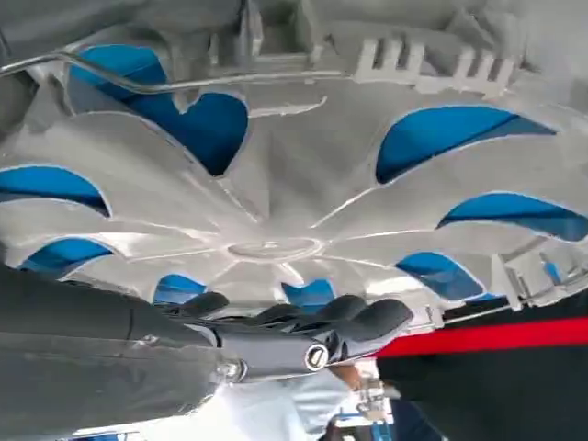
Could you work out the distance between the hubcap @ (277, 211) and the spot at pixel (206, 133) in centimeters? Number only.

6.5

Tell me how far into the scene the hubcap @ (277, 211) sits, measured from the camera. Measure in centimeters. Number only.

23.4

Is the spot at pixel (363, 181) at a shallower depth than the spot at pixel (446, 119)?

No

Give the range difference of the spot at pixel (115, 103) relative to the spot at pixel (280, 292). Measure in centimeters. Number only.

-18.6

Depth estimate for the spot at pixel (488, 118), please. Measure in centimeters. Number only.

18.8

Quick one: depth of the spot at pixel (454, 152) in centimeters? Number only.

20.4

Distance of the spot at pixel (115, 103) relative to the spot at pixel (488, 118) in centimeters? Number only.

16.8

